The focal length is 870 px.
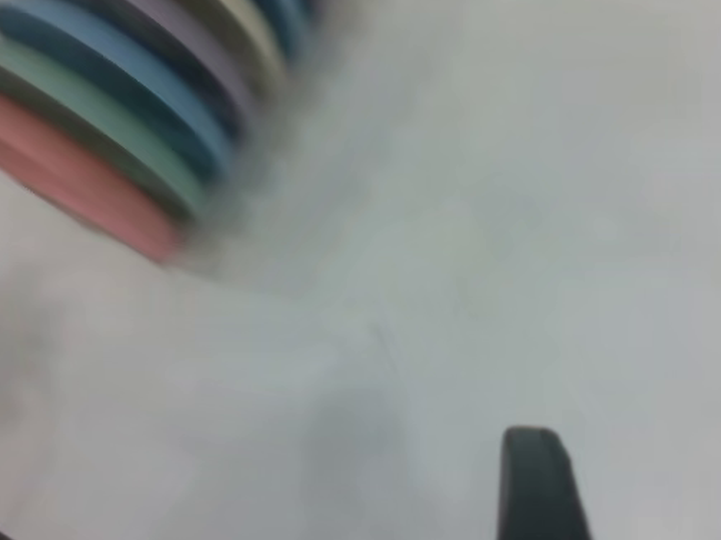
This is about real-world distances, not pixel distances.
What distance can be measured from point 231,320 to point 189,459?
0.347 ft

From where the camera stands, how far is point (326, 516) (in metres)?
0.575

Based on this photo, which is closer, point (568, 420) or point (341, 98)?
point (568, 420)

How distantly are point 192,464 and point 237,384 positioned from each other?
64 millimetres

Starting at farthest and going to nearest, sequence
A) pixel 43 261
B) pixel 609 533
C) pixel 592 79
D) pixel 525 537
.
pixel 43 261 → pixel 592 79 → pixel 609 533 → pixel 525 537

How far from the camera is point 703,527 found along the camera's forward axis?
496 mm

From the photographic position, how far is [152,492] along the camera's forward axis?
627 mm

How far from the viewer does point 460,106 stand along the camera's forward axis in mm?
660

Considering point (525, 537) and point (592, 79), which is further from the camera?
point (592, 79)

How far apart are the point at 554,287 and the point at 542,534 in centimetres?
49.6

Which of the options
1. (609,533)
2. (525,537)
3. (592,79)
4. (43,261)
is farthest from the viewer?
(43,261)

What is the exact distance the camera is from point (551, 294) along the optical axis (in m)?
0.577

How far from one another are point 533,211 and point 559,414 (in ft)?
0.473

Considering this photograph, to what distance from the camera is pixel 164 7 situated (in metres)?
0.531

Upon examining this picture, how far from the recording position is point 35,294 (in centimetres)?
73.7

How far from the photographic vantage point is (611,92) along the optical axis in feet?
2.025

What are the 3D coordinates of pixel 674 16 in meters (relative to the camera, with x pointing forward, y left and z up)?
(0.621, -0.222, 0.180)

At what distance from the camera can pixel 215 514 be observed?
603mm

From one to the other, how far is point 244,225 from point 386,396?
19.0cm

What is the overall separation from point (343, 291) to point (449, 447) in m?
0.141

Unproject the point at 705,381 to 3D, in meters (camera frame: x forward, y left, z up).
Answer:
(0.523, -0.207, -0.067)

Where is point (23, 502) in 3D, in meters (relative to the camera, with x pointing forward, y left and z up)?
(0.662, 0.252, -0.174)

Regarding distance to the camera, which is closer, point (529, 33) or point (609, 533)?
point (609, 533)
